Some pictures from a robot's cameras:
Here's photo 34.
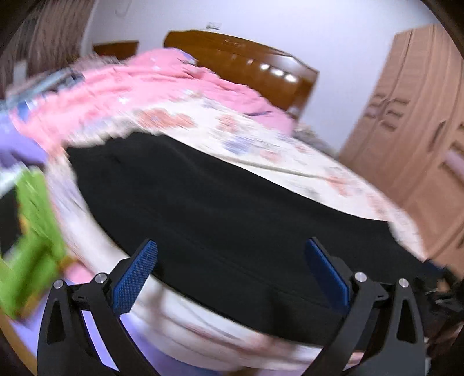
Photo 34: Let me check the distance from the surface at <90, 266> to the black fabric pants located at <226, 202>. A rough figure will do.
0.2 metres
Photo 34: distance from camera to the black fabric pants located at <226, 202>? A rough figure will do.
0.2 metres
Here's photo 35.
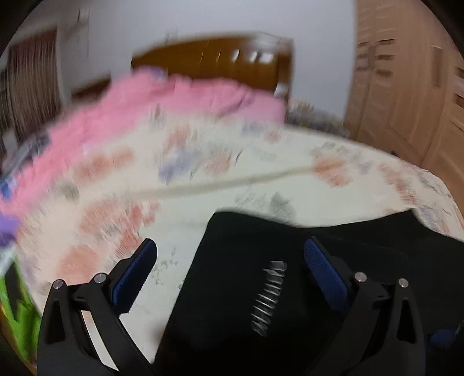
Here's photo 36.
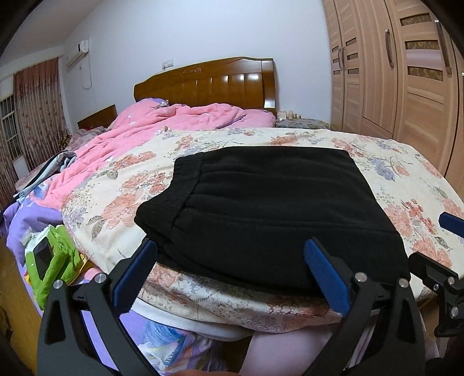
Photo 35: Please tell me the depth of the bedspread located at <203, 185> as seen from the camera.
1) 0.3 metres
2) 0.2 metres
1
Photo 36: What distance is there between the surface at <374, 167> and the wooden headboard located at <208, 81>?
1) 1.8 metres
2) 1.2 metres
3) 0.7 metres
1
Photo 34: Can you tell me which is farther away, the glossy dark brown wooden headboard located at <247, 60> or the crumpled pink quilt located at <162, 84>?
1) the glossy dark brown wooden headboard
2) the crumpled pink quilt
1
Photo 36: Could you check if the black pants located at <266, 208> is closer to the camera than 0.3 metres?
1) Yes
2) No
1
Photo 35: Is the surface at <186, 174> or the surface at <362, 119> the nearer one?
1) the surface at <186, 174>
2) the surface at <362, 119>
1
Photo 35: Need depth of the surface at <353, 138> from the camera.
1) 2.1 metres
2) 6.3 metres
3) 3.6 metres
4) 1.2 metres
4
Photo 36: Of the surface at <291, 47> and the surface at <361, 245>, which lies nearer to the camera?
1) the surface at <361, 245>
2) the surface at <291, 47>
1
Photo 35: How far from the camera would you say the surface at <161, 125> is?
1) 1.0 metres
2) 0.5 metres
2
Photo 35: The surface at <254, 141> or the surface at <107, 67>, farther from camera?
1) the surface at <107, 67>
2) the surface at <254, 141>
1
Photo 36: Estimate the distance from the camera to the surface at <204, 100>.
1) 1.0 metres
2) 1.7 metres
2
